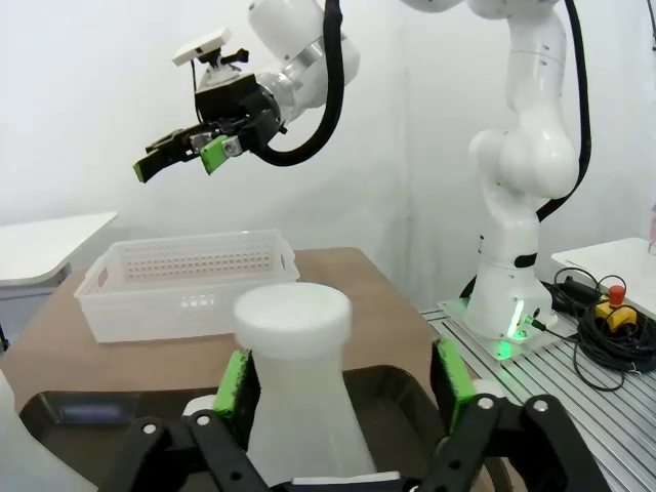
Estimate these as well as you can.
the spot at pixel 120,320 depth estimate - 15.4in
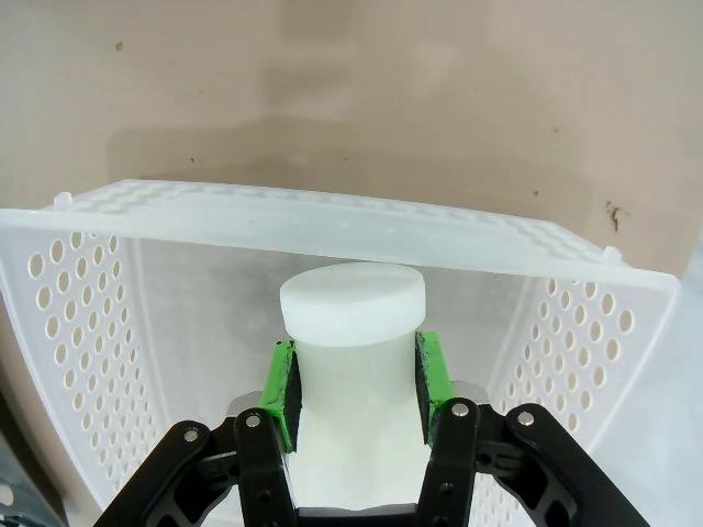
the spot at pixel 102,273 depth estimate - 5.8in
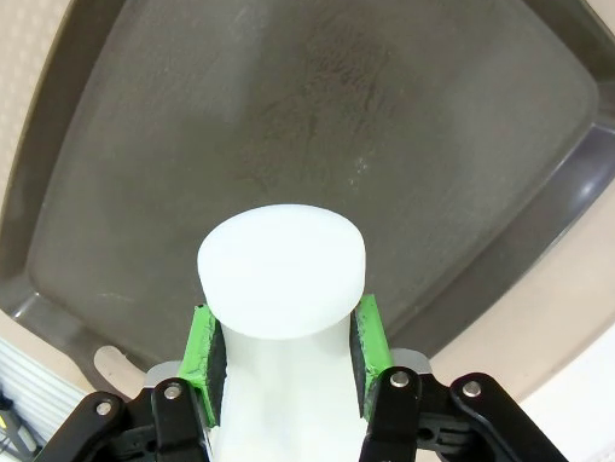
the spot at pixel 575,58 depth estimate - 7.8in
